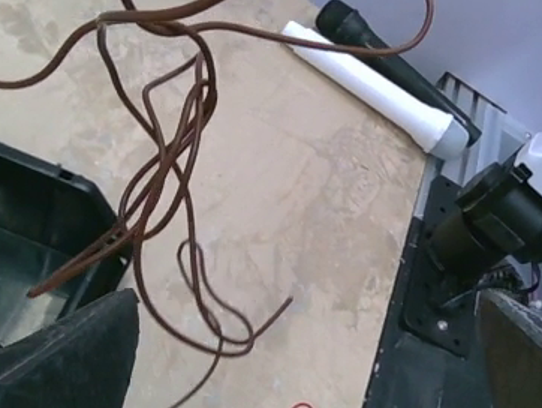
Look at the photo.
How far must the jaws travel forward to reach the level of the black plastic bin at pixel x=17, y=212?

0.165 m

Could you work out how far sideways the hand must move to line up with the black plastic bin?

0.194 m left

